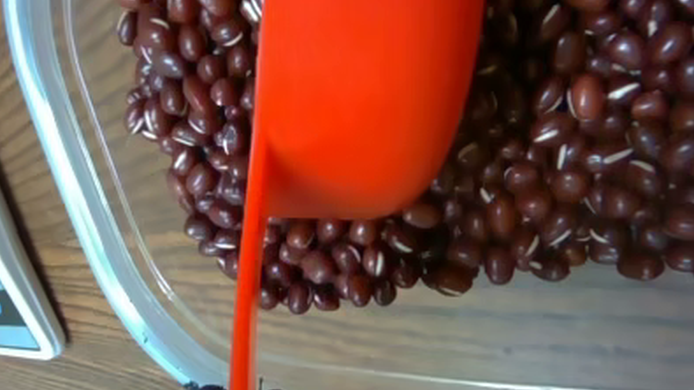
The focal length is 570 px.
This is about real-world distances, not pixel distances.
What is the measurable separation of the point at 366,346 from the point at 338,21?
127 millimetres

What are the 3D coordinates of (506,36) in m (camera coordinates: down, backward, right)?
(-0.029, -0.112, 0.029)

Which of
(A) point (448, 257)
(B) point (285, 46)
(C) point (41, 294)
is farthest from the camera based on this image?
(C) point (41, 294)

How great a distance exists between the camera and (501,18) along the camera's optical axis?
0.365 feet

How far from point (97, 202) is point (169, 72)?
0.110 feet

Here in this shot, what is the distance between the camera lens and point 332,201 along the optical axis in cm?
10.1

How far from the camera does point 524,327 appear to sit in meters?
0.161

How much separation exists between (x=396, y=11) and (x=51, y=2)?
7.1cm

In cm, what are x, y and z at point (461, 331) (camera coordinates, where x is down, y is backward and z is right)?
(3.9, -17.1, 3.2)

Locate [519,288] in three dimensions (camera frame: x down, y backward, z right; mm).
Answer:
(25, -158, 44)

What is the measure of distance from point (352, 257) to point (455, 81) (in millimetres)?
45

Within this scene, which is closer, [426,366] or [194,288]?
[426,366]

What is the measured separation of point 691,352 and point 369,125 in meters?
0.101

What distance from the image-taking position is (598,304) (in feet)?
0.490

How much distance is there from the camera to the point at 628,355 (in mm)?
149

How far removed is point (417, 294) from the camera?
174 millimetres

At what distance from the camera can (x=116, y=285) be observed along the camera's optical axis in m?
0.122

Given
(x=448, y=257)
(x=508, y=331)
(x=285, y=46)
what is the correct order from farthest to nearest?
(x=508, y=331), (x=448, y=257), (x=285, y=46)

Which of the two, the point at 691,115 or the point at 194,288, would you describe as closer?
the point at 691,115

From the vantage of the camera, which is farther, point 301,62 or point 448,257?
point 448,257

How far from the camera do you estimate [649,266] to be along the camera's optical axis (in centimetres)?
10.5

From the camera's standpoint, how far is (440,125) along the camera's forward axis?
0.097m

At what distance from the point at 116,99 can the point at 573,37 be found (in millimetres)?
168
